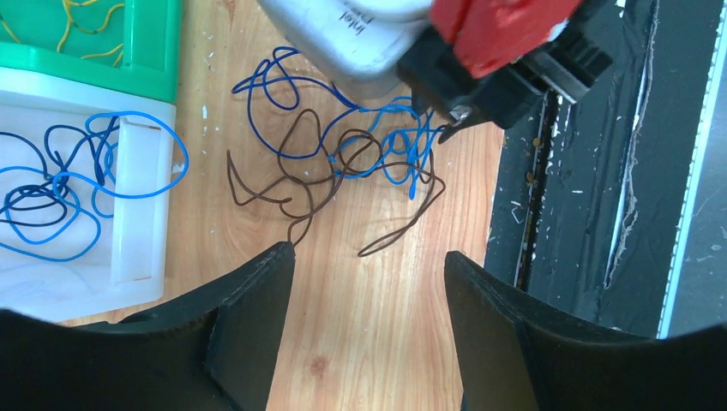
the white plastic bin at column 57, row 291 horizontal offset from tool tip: 6.8 in to the left
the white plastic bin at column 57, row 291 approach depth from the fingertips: 0.4 in
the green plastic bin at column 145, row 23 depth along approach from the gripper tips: 4.8 in
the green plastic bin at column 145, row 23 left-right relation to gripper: left
